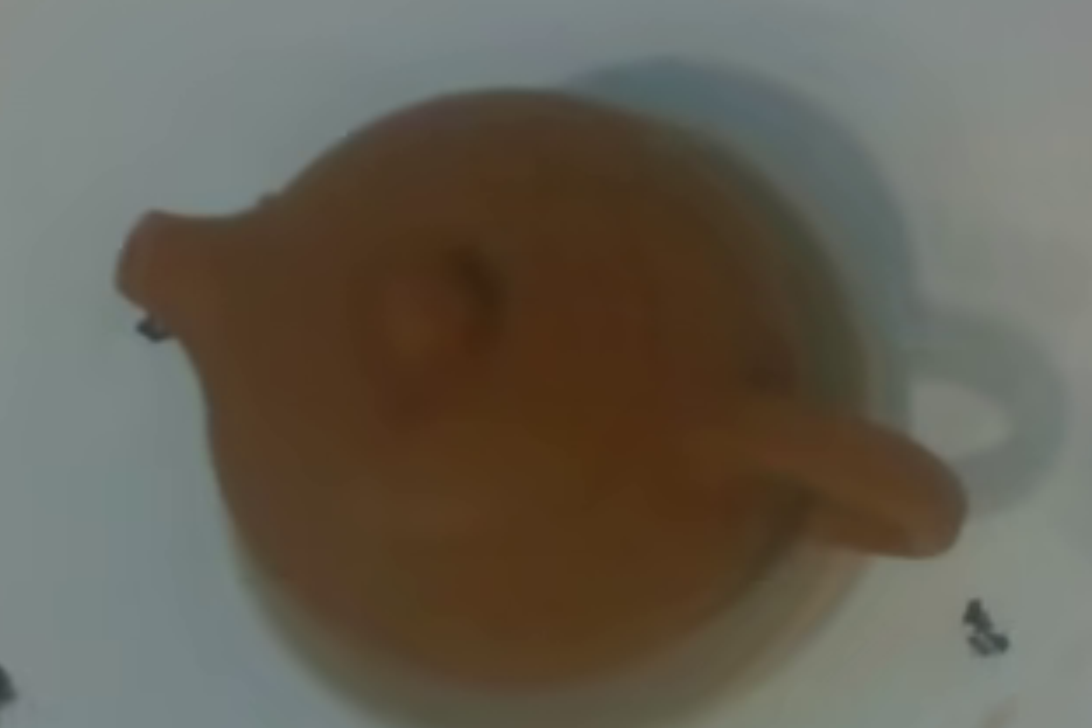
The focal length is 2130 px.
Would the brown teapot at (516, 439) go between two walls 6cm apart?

No.

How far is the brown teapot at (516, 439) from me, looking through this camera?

It's 27.6cm away.

